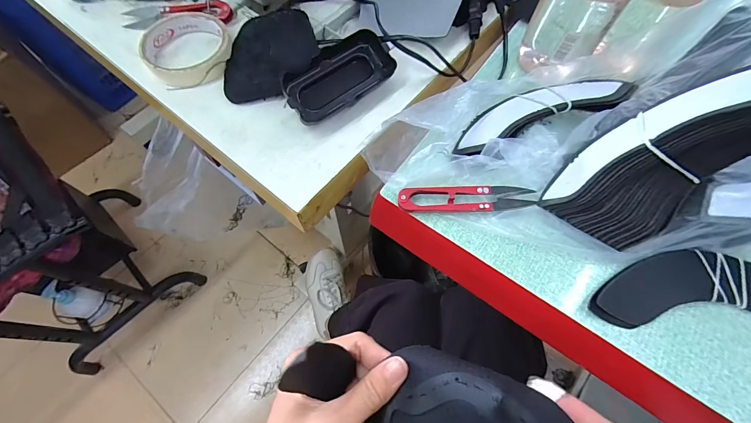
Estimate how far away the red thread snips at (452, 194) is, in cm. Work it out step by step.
Edge pixels: (397, 200), (535, 201)
True size ≈ 12.0 cm
Apparent size = √((535 - 397)² + (201 - 200)²) = 138 px
Focal length ≈ 340 px
Distance = focal length × true size / apparent size = 340 × 12.0 / 138 = 29.6 cm
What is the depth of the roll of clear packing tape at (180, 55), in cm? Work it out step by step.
Edge pixels: (138, 50), (231, 50)
True size ≈ 9.6 cm
Apparent size = 231 - 138 = 93 px
Distance = focal length × true size / apparent size = 340 × 9.6 / 93 = 35.1 cm
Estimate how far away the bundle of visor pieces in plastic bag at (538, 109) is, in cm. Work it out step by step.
Edge pixels: (453, 148), (636, 85)
True size ≈ 18.3 cm
Apparent size = √((636 - 453)² + (148 - 85)²) = 194 px
Distance = focal length × true size / apparent size = 340 × 18.3 / 194 = 32.1 cm
